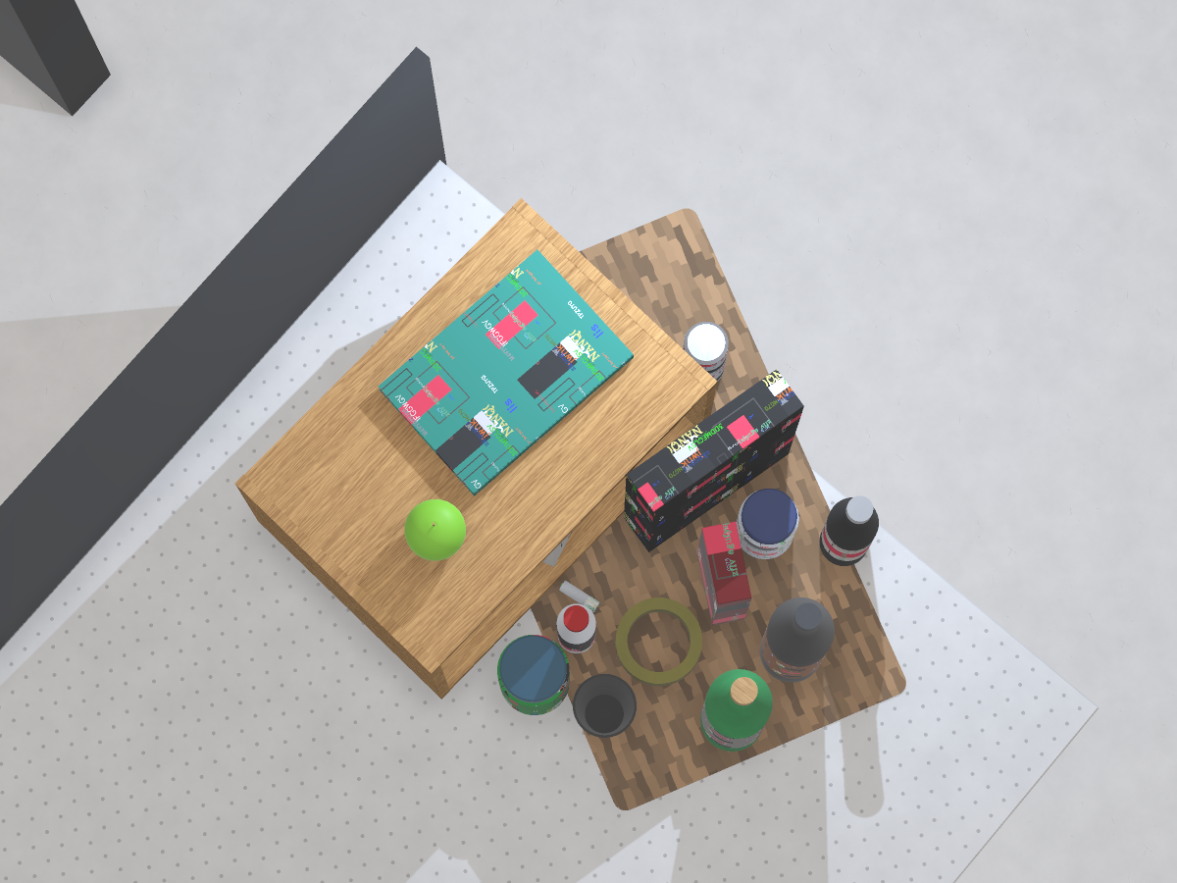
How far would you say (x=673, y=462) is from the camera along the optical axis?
3.52 meters

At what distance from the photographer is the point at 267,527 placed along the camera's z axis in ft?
12.27

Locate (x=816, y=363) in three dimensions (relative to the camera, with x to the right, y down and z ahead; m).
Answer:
(0.332, -0.114, 4.542)

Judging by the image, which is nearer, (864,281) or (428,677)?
(428,677)

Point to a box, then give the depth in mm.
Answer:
(711, 460), 3516 mm

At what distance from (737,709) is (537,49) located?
4.774ft

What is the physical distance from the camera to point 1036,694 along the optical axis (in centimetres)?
375.3

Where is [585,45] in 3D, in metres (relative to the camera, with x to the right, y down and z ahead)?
(-0.005, -0.588, 4.637)

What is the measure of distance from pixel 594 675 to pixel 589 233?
108.4 centimetres

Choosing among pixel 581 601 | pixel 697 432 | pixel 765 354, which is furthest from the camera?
pixel 765 354

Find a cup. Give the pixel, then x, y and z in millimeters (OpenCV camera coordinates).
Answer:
[604, 705], at (19, 317, 3745)

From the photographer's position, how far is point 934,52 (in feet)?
15.21

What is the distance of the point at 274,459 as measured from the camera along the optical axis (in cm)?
355.0

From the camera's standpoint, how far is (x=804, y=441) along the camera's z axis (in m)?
4.52

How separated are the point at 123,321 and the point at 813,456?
3.364 ft

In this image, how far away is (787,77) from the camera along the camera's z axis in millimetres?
4627

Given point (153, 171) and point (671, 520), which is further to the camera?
point (153, 171)

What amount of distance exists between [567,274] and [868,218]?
3.583 ft

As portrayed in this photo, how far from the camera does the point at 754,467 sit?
3718 mm
